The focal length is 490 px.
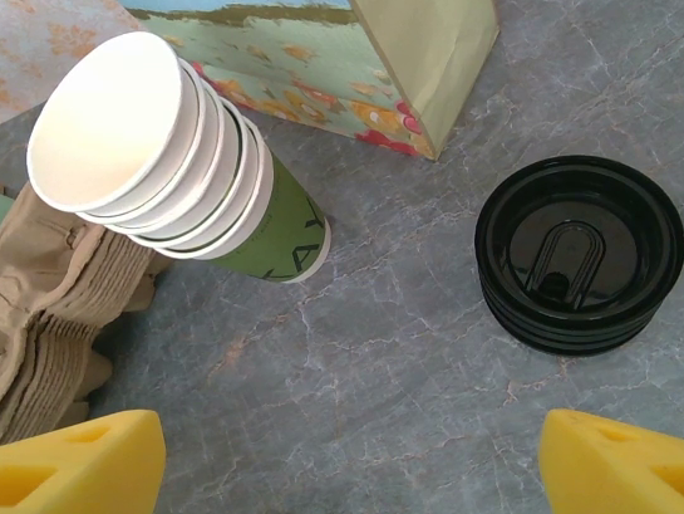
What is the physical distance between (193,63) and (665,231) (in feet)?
1.126

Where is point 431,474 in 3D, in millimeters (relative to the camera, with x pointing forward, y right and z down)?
(279, 51, 123)

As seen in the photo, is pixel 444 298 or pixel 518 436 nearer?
pixel 518 436

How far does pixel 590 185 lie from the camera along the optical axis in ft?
0.793

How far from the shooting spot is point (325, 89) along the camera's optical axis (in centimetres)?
30.7

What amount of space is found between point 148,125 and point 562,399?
24.5 centimetres

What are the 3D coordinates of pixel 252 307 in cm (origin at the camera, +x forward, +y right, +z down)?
(36.4, -6.6, 3.7)

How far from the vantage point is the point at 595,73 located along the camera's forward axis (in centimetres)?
30.7

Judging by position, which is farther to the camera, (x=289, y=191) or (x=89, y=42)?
(x=89, y=42)

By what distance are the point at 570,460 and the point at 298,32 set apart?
22.9 centimetres

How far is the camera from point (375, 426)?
0.300 metres

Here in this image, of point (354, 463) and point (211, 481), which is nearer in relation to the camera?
point (354, 463)

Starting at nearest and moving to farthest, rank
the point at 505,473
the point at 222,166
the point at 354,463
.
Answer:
the point at 222,166 < the point at 505,473 < the point at 354,463

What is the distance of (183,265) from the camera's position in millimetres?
404

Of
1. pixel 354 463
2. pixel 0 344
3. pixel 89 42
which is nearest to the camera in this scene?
pixel 354 463

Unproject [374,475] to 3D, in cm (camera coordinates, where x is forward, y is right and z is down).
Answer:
(29.2, 1.9, 12.9)

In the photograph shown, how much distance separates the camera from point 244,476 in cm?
32.6

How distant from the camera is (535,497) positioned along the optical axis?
0.254 m

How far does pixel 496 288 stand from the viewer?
23.3 cm

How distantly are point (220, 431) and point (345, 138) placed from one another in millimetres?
231

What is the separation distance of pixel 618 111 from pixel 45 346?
399 mm

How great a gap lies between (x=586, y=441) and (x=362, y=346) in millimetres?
245

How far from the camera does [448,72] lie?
30.0 cm
